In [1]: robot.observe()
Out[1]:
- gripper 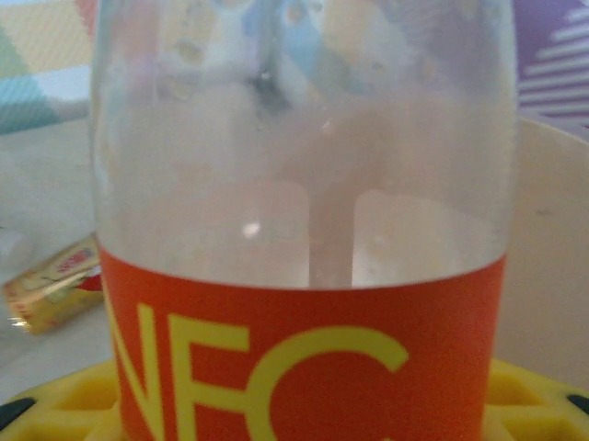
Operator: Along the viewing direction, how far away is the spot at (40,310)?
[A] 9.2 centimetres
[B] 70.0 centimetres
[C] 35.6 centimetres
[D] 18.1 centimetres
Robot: C
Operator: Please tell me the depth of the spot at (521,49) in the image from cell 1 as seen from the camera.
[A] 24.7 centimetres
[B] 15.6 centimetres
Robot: A
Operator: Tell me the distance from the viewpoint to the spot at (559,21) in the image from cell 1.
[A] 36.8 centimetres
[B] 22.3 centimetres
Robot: B
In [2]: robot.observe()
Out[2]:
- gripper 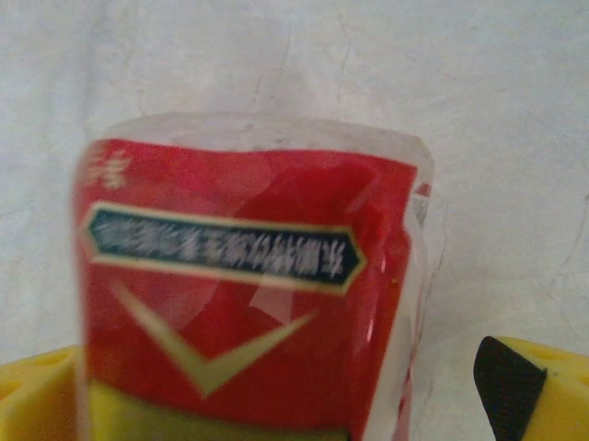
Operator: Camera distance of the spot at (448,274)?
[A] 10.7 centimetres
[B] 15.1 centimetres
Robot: A
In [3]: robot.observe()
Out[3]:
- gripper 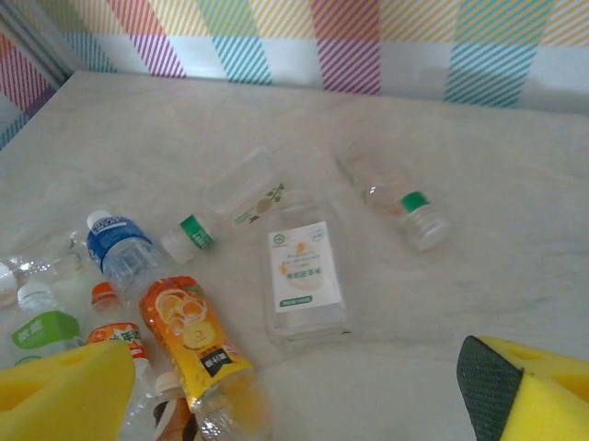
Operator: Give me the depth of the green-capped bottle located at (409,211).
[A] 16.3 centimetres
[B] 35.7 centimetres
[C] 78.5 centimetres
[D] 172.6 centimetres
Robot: B
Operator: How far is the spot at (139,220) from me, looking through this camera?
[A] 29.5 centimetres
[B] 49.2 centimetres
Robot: B
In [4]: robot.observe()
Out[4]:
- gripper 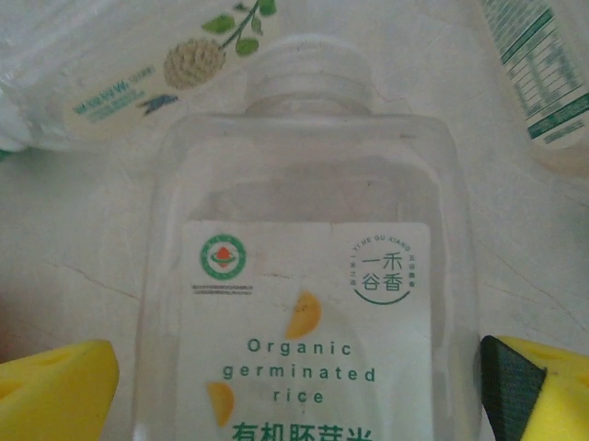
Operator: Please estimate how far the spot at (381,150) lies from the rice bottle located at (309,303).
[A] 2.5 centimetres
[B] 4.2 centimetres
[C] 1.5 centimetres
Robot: B
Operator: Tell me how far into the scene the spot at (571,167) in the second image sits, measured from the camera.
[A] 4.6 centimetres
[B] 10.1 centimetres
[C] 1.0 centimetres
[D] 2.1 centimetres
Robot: B
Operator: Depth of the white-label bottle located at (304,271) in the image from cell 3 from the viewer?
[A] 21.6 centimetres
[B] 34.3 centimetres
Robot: B
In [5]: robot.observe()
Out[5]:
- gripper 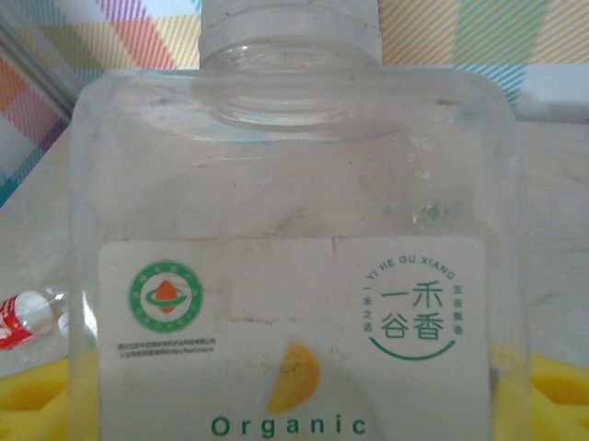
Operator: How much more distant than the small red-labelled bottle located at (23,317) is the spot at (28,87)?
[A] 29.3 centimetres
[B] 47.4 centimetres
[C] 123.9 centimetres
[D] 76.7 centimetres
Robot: A
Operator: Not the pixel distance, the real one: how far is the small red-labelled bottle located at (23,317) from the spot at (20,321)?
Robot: 0.5 centimetres.
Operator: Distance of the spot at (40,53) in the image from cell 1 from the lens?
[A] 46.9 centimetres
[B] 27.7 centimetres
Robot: A
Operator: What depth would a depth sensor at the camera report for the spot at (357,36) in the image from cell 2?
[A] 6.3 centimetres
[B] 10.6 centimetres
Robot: B
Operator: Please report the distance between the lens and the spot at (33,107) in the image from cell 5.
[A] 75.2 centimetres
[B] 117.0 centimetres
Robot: A
